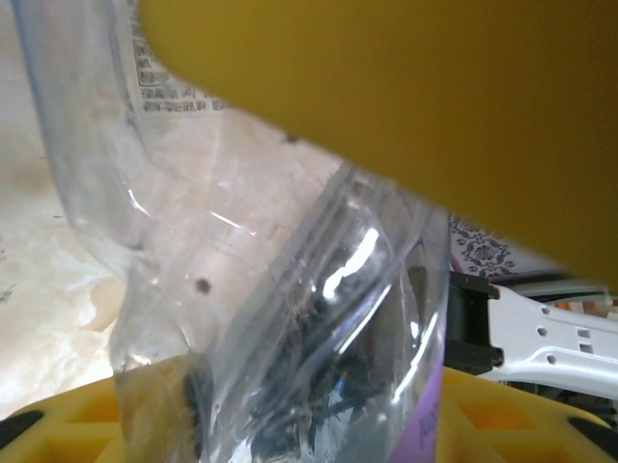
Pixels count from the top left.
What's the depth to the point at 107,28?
~24.5 centimeters
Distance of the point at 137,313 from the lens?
~22.6 centimeters
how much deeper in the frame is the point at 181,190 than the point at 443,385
~19.1 centimeters
